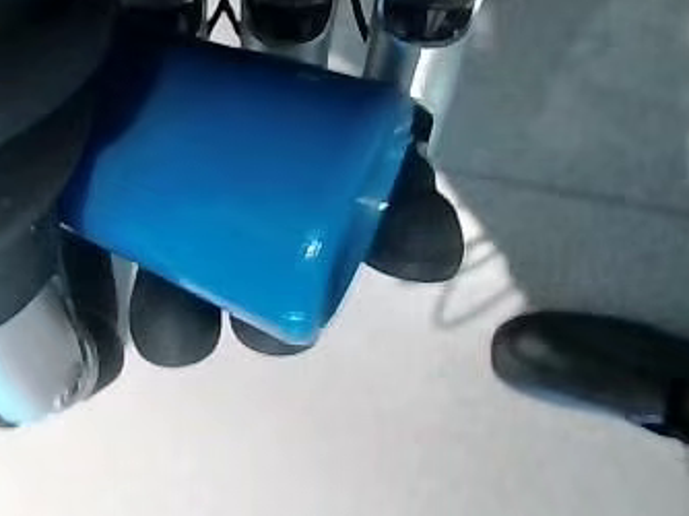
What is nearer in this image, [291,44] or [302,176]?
[302,176]

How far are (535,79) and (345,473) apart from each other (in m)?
0.339

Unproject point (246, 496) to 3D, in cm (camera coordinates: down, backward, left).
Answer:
(22.1, -58.4, 8.8)

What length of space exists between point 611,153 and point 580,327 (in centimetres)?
12.4

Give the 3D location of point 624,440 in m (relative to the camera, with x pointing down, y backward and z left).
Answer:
(0.142, -0.553, -0.209)

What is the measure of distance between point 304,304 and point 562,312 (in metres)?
0.480

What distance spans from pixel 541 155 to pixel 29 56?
0.475 metres

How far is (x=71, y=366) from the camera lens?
0.083m

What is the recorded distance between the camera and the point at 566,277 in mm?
523

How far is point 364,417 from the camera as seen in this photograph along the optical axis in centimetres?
55.8

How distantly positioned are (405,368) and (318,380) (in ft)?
0.231

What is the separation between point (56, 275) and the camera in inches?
2.86

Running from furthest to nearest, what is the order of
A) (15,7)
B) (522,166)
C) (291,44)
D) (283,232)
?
(522,166) > (291,44) > (283,232) > (15,7)

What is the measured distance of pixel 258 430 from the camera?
1.856 feet

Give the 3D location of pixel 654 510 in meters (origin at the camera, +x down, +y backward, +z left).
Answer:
(0.200, -0.564, -0.237)

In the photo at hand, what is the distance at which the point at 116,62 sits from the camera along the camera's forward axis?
0.286 feet

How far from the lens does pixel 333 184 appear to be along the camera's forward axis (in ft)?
0.265

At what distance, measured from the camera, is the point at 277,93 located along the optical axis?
3.39 inches

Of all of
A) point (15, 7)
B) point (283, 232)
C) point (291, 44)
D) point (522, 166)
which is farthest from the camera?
point (522, 166)

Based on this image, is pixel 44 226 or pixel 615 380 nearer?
pixel 44 226

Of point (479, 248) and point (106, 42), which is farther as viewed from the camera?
point (479, 248)

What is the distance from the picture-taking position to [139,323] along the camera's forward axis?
0.338ft

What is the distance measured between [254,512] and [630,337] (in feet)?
1.109
